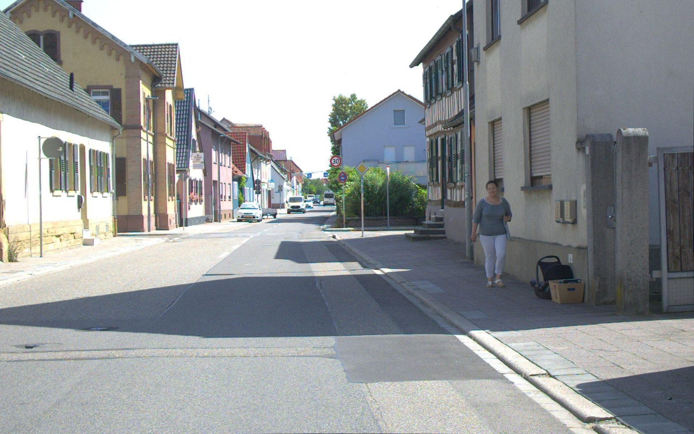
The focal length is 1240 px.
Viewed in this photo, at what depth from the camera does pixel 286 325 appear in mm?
14583

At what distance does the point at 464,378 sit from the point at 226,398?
2.04 meters

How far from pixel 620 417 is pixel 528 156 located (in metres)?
12.4

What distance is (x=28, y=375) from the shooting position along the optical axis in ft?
35.4

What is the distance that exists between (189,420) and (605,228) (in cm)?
806

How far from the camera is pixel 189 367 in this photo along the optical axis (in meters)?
11.0

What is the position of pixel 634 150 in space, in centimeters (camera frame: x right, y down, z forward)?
(323, -69, 1382)

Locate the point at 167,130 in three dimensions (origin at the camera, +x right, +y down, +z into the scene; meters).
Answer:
(-9.38, -4.34, 65.67)

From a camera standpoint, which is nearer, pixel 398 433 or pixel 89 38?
pixel 398 433

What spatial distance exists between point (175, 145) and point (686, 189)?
176 feet

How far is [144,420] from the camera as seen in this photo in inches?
330

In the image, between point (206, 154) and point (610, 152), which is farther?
point (206, 154)

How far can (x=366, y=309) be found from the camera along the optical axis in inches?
652

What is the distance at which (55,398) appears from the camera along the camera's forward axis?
954 centimetres

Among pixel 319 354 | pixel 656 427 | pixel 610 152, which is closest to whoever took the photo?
pixel 656 427

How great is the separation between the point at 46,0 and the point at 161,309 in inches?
1775

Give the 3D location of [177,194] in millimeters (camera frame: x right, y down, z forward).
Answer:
(-8898, -989, 65814)

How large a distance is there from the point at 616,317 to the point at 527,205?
6338mm

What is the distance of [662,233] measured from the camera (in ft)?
53.2

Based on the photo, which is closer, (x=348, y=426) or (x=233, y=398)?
(x=348, y=426)

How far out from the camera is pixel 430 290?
19315 millimetres

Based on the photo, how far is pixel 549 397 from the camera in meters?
9.38

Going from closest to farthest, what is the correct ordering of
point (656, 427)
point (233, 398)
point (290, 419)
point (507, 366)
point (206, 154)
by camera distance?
point (656, 427)
point (290, 419)
point (233, 398)
point (507, 366)
point (206, 154)
